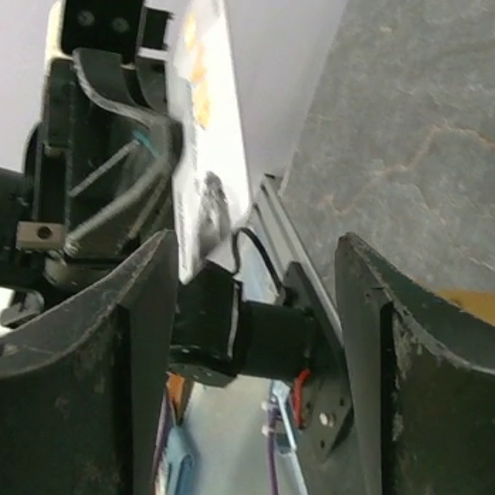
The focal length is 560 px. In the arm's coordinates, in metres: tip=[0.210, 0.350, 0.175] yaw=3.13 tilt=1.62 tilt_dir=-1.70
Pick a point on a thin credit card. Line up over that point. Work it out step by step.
Thin credit card: pixel (213, 196)
Where the gripper would land: (254, 246)
Offset right in the picture ≈ 0.009 m (as if seen from straight overhead; perspective puts the point's pixel left of the landing spot)
Offset up in the picture ≈ 0.005 m
Picture right, in the arm's axes = (cos(yaw), sin(yaw)) = (cos(3.13), sin(3.13)) = (-1.000, 0.012)
Picture up, in the arm's axes = (-sin(yaw), cos(yaw)) = (-0.012, -1.000)
Move = offset right × picture right + offset up × picture up = 0.009 × (-1.000, 0.012) + 0.005 × (-0.012, -1.000) = (-0.009, -0.005) m
Target = tip + move = (0.210, 0.350) + (-0.009, -0.005) = (0.201, 0.345) m
Distance to move = √((-0.009)² + (-0.005)²) = 0.010 m
Lined up already (within 0.02 m)? 0.010 < 0.02, so yes
